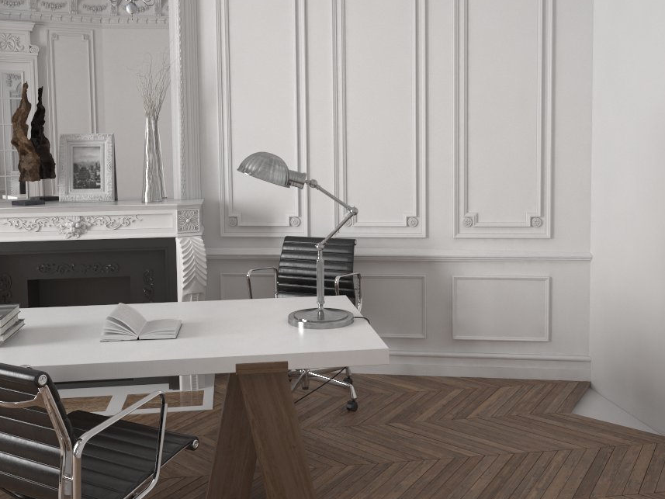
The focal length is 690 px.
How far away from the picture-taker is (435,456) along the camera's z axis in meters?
3.33

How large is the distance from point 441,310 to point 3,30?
129 inches

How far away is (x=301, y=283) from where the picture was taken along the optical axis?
13.7 ft

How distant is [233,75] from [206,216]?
94cm

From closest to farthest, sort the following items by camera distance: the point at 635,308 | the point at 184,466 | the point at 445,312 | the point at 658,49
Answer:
the point at 184,466 < the point at 658,49 < the point at 635,308 < the point at 445,312

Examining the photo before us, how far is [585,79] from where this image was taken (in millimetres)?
4115

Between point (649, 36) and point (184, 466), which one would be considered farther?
point (649, 36)

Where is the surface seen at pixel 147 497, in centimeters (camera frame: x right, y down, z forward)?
(-78, 104, 296)

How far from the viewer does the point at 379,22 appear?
4.21 m

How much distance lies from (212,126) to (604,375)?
9.43 ft

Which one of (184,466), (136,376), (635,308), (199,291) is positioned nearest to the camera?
(136,376)

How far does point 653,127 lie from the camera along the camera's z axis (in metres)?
3.56

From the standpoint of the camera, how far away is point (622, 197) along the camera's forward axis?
3.88 meters

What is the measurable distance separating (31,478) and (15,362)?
0.60 metres

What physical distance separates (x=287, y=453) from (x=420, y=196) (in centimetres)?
221

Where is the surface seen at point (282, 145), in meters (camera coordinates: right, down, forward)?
(-0.33, -0.67, 4.40)

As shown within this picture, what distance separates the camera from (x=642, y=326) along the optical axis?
377 cm

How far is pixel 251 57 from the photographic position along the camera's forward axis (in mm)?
4342

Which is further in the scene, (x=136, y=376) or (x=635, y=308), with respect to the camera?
(x=635, y=308)

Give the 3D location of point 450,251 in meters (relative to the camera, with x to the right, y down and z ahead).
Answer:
(0.74, 0.01, 4.36)

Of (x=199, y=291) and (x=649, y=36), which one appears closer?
(x=649, y=36)

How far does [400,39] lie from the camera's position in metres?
4.21

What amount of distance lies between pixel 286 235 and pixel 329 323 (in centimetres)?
181
